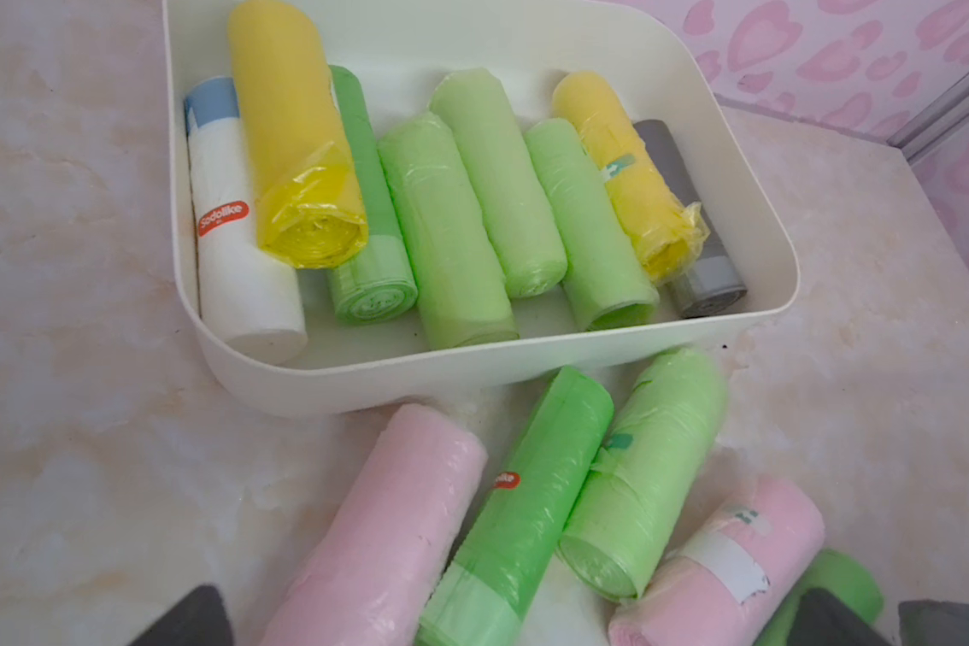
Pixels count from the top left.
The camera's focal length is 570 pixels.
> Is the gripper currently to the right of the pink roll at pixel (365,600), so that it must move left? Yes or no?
Yes.
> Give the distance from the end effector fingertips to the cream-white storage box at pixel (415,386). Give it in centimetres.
Approximately 18.8 centimetres.
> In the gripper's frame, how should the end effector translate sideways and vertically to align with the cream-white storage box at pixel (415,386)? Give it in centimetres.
4.5 centimetres to the left / 7.6 centimetres down.
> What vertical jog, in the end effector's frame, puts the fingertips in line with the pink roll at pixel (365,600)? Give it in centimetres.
11.4 centimetres down.
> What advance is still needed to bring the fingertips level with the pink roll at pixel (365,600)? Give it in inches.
Approximately 3.4 inches.
